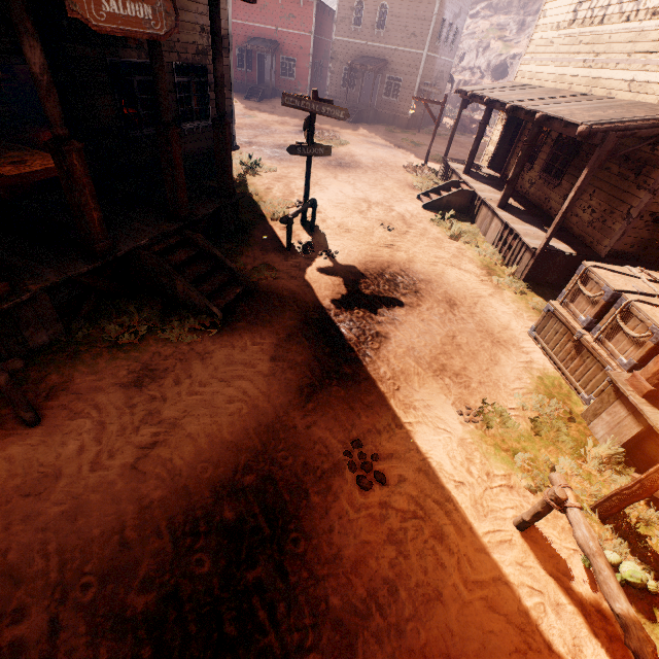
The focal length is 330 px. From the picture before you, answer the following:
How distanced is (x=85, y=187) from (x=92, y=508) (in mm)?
4446

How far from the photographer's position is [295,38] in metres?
27.5

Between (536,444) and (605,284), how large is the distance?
3.06 meters

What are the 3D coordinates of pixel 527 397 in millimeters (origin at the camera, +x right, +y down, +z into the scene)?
(3487, 1205, 5797)

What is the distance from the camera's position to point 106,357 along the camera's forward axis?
5168 millimetres

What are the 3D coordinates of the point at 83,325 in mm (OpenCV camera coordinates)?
(-4160, -61, 5582)

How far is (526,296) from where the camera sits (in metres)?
8.62

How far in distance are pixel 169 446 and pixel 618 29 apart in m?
14.9

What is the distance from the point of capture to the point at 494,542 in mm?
3906

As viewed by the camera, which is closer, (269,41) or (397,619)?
(397,619)

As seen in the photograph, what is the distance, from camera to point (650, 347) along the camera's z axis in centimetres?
490

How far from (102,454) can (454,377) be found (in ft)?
17.8

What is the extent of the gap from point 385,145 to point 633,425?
21.5 meters

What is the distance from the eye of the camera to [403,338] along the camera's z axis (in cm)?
657

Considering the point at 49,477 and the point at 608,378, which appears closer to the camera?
the point at 49,477

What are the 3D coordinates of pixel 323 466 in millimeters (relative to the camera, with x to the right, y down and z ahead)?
(-74, 1789, 4289)

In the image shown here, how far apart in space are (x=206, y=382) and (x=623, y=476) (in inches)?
245

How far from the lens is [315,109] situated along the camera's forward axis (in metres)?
8.14

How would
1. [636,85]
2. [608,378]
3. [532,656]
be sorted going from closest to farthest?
[532,656] < [608,378] < [636,85]

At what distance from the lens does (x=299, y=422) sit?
4770mm

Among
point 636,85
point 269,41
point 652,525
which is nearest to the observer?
point 652,525

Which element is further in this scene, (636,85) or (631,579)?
(636,85)

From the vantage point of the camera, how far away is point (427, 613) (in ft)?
10.8
